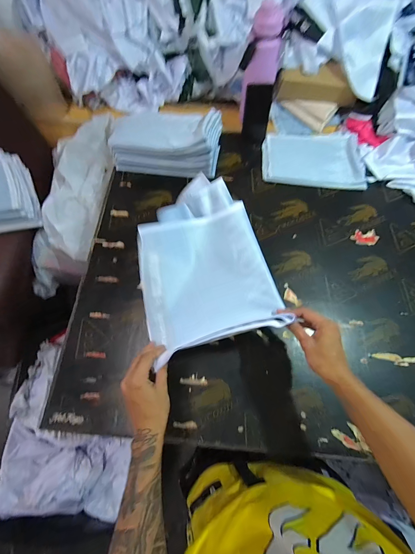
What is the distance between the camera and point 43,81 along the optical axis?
820mm

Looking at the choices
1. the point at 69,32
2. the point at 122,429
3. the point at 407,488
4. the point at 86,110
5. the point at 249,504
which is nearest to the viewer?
the point at 407,488

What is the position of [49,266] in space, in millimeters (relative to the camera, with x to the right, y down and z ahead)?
(-536, -37, 883)

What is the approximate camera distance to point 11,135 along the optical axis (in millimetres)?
775

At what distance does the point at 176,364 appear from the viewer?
58.7cm

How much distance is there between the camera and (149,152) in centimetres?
71.4

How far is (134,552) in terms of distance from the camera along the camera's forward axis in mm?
324

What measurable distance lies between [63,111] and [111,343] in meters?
0.811

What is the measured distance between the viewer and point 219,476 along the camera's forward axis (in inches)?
20.73

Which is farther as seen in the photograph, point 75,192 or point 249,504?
point 75,192

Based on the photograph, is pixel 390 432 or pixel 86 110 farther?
pixel 86 110

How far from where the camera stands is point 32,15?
74.4 centimetres

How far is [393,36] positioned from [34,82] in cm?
105.4

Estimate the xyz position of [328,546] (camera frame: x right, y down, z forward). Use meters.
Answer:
(0.123, 0.275, 0.266)

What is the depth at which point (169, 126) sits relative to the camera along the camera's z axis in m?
0.749

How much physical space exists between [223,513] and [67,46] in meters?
1.168

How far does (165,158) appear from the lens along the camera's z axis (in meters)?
0.726

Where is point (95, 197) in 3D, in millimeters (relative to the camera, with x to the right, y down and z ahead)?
(-363, -257, 844)

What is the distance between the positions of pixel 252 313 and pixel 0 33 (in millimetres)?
1018

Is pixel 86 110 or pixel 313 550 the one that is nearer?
pixel 313 550

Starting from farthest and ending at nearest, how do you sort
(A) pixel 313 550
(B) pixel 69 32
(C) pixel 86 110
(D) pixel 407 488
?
(C) pixel 86 110, (B) pixel 69 32, (D) pixel 407 488, (A) pixel 313 550

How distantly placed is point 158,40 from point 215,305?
821mm

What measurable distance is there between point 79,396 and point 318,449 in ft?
1.670
